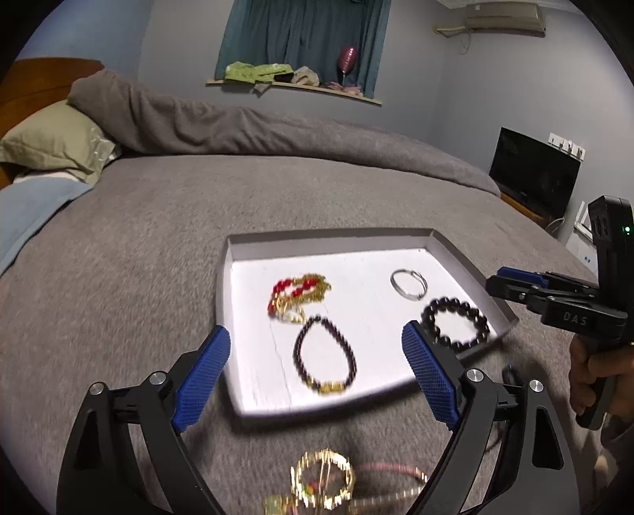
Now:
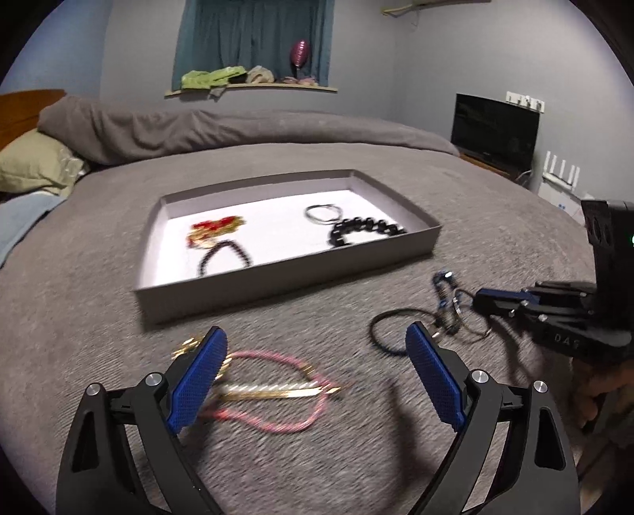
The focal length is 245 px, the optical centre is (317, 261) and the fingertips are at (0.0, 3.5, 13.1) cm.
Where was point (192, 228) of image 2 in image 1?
[273, 291]
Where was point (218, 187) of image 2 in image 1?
[294, 235]
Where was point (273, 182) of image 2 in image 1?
[354, 235]
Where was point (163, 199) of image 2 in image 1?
[228, 240]
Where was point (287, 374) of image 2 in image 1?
[405, 482]
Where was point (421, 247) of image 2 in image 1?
[497, 339]
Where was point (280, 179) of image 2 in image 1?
[362, 233]
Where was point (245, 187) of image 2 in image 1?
[323, 237]
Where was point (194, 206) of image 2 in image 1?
[265, 252]
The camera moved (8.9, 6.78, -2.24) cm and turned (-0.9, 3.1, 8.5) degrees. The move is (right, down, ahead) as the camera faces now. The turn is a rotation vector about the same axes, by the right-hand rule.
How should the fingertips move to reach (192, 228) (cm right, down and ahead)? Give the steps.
Same point in image 1: (273, 291)
Lens distortion: too large to triangulate
Depth ~ 24.5 cm
Right of the camera ~ -13.8 cm
Down from the camera ~ -3.7 cm
Offset = (right, down, depth) - fingertips = (-13.8, -3.7, 24.5) - (0.0, 3.5, 13.1) = (-13.8, -7.2, 11.4) cm
If I closed now, would that point be between the fingertips? no
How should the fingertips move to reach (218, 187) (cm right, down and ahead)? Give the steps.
Same point in image 1: (294, 235)
Lens distortion: too large to triangulate
Depth ~ 29.3 cm
Right of the camera ~ -12.9 cm
Down from the camera ~ -9.7 cm
Offset = (right, down, depth) - fingertips = (-12.9, -9.7, 29.3) - (0.0, 3.5, 13.1) = (-12.9, -13.2, 16.2) cm
If I closed now, would that point be between the fingertips? no
